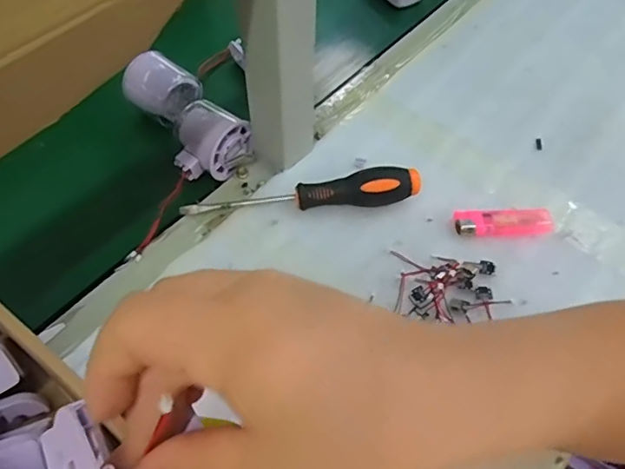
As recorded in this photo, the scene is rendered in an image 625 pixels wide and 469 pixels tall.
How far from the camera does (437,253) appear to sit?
16.29 inches

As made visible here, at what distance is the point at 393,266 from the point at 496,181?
13.4cm

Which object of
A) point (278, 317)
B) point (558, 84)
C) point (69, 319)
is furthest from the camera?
point (558, 84)

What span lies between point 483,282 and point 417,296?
0.054m

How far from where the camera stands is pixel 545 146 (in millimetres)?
479

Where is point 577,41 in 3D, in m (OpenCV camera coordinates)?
(0.297, -0.216, 0.570)

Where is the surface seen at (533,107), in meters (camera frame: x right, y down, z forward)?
(0.218, -0.125, 0.502)

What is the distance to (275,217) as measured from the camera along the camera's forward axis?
42.8 centimetres

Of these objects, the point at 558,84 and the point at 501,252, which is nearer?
the point at 501,252

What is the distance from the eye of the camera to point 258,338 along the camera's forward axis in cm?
14.9

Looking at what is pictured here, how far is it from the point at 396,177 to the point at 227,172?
0.153 metres

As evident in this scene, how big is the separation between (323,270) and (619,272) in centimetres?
23.7

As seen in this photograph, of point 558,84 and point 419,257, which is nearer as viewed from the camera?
point 419,257

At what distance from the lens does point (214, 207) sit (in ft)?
1.441

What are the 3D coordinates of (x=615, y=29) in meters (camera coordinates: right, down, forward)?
(0.351, -0.237, 0.589)

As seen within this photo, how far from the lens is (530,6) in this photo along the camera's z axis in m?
0.591

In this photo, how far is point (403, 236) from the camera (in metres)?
0.426

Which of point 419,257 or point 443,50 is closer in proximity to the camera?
point 419,257

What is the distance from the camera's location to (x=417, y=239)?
0.424 meters

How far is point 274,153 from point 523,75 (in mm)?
280

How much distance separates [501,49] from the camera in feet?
1.806

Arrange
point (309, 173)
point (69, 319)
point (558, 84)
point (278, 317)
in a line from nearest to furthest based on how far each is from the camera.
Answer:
point (278, 317)
point (69, 319)
point (309, 173)
point (558, 84)

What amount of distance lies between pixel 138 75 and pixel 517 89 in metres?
0.378
